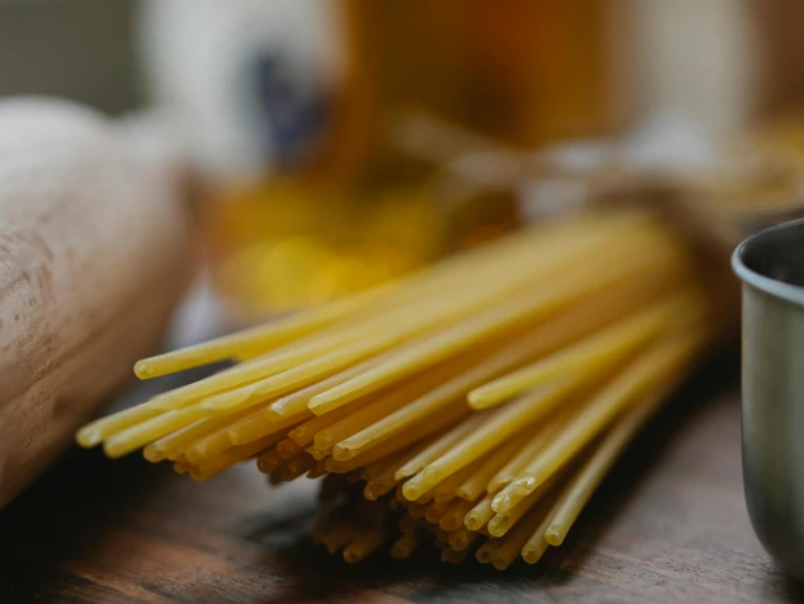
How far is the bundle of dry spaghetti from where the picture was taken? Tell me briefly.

Looking through the camera, the bundle of dry spaghetti is about 220 mm away.

